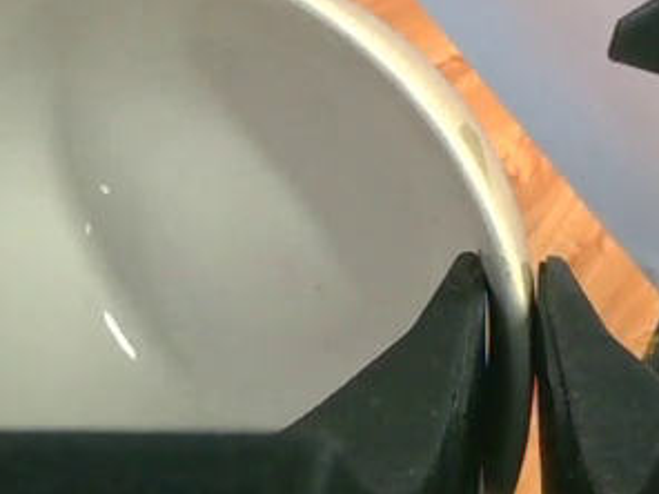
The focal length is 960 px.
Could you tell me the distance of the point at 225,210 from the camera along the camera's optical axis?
0.634ft

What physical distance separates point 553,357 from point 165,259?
0.11 meters

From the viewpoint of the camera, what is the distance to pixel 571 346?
0.330 feet

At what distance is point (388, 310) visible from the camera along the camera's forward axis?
0.599 feet

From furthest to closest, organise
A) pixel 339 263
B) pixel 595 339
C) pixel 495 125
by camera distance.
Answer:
pixel 495 125 → pixel 339 263 → pixel 595 339

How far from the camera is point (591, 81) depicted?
29.69 inches

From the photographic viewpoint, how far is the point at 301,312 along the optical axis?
19.3cm

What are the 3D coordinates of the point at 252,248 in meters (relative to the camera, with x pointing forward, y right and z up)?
(0.194, -0.014, 0.000)

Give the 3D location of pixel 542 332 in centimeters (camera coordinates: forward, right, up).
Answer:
(11.4, 2.5, -1.0)

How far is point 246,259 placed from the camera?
195 millimetres

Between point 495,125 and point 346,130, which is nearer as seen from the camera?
point 346,130

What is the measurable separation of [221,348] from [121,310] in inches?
0.80

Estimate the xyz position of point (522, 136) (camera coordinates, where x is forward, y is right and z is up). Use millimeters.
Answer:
(737, 150, 85)

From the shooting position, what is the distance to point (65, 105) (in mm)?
178

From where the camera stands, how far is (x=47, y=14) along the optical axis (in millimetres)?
158

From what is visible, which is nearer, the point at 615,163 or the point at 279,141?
the point at 279,141

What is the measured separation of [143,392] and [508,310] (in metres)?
0.09

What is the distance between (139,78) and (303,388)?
6.5cm

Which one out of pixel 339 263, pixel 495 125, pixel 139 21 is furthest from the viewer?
pixel 495 125

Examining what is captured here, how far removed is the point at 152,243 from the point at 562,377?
0.389 feet

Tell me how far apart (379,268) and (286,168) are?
26 mm

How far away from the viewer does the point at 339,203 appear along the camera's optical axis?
0.18 metres
